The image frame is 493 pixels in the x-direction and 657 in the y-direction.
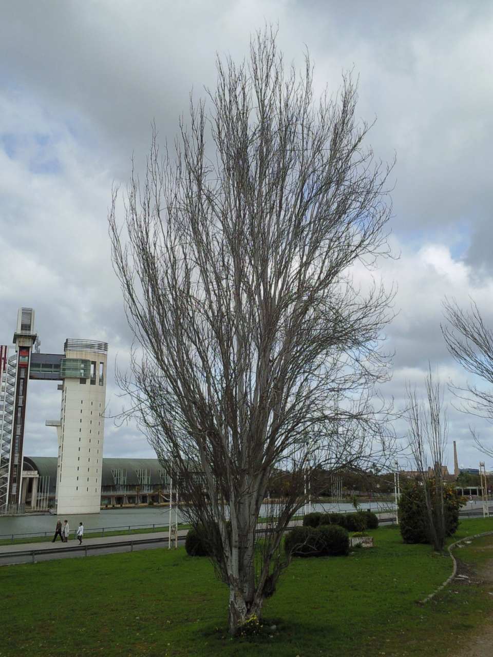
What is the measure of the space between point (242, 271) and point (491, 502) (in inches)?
2456

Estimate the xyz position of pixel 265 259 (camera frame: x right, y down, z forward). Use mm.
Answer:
(278, -1024, 8391)

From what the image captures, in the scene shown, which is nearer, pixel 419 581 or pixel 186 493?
pixel 186 493

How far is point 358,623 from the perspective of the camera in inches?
348

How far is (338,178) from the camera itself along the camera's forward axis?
28.3 ft

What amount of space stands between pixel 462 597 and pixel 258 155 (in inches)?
353

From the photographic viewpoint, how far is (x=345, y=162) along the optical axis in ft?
28.5

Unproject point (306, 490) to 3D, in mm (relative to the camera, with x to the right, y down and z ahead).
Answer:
(869, 2333, 8148)

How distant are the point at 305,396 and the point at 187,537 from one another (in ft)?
46.2

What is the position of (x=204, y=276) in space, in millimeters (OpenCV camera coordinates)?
(-628, -773, 8391)

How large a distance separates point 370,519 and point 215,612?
20.4 metres

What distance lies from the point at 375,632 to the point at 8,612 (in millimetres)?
7373

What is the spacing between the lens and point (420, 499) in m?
20.7

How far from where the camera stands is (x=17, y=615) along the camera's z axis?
10.8m

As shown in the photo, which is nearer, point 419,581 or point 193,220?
point 193,220

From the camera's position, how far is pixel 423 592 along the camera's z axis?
441 inches

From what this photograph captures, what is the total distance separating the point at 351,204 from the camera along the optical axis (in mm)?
8703

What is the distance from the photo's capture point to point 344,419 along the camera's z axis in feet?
25.3

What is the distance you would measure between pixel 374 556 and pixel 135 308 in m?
12.8

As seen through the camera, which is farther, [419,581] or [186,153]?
[419,581]

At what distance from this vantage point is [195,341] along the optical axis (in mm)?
8172
